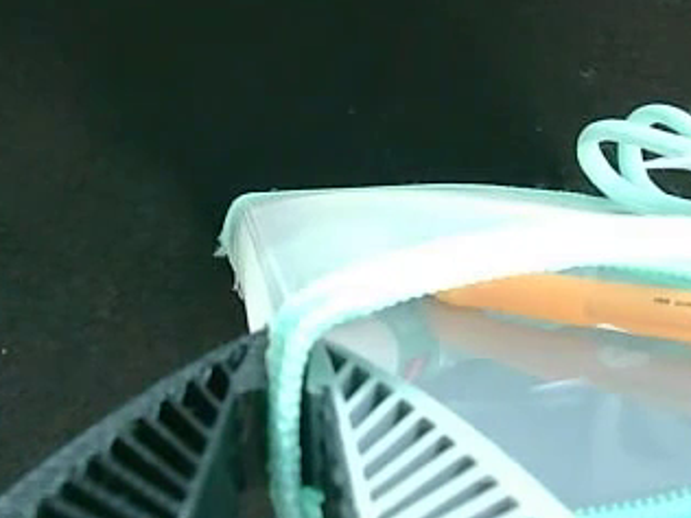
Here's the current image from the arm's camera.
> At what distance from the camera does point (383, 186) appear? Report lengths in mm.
273 mm
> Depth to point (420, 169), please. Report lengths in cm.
27.6 cm
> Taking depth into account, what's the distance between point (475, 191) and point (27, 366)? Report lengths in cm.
13.0 cm
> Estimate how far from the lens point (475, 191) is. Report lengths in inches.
10.5 in
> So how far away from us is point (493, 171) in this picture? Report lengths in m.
0.276 m
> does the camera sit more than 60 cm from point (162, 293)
No
